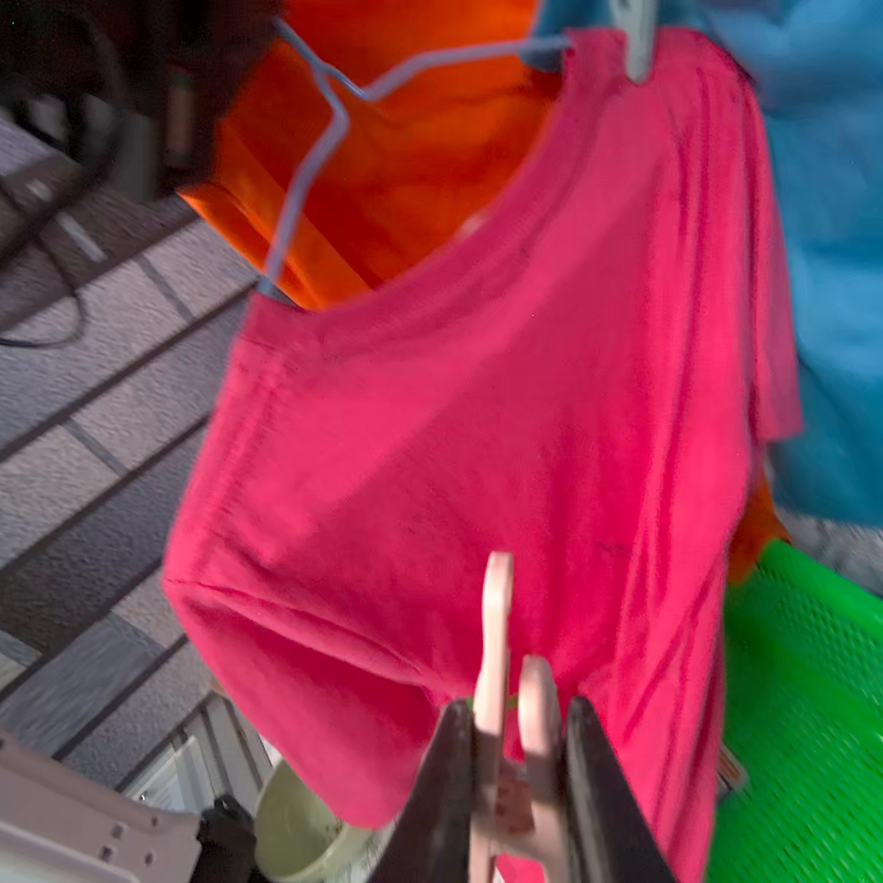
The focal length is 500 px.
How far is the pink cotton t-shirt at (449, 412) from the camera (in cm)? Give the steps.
Physical size ≈ 25.2 cm
Opposite edges: (230, 366), (750, 477)
Size in the image = √((750 - 230)² + (477 - 366)²) = 532 px
Distance from the camera = focal length · physical size / size in the image = 500 · 25.2 / 532 = 23.7 cm
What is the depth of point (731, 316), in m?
0.259
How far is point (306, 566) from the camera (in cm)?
21.1
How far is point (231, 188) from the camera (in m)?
0.186
